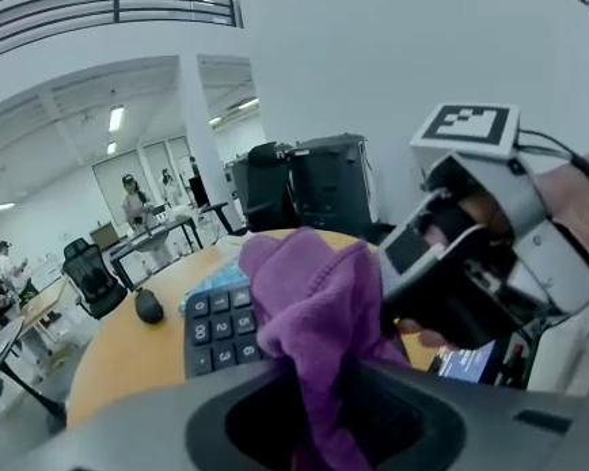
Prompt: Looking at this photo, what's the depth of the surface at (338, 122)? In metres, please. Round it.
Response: I'd estimate 1.95 metres.

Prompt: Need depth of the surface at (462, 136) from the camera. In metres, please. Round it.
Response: Around 0.09 metres.

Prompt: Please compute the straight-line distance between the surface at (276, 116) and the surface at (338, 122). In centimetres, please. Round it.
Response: 90 centimetres or so.

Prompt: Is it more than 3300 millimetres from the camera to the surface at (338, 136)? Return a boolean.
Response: false

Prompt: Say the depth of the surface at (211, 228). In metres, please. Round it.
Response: Somewhere near 4.14 metres.

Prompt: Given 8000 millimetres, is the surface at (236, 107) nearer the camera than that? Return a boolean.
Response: true

